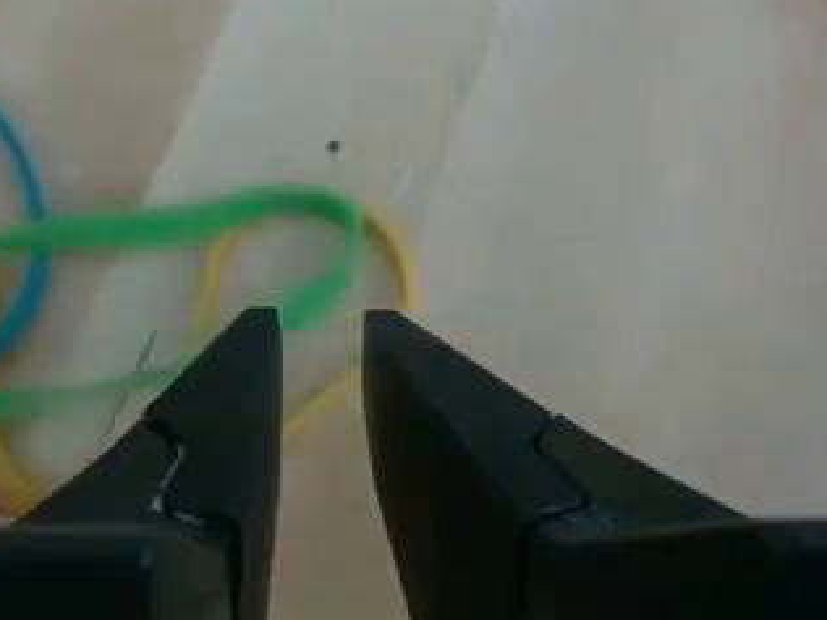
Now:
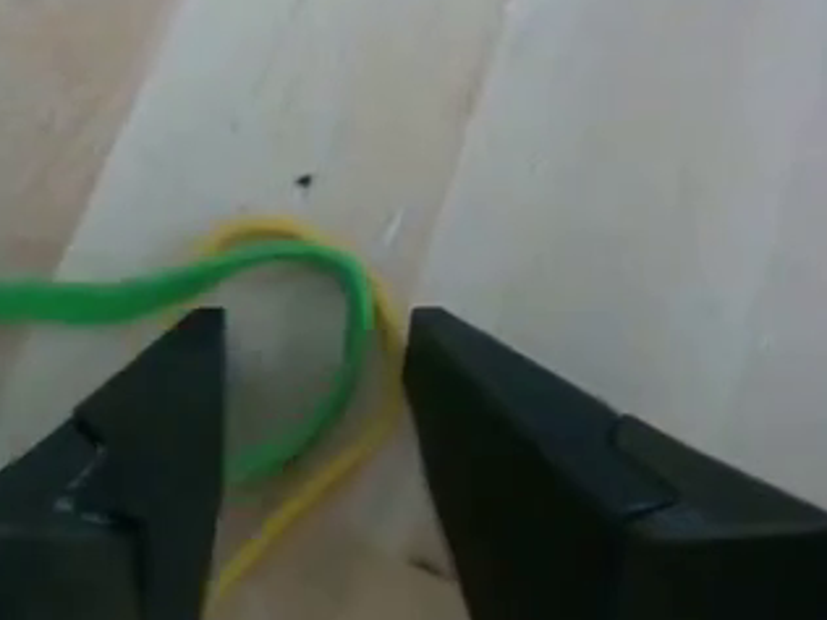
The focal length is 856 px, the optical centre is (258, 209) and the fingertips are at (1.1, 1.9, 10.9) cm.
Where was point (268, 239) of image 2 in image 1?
[303, 199]
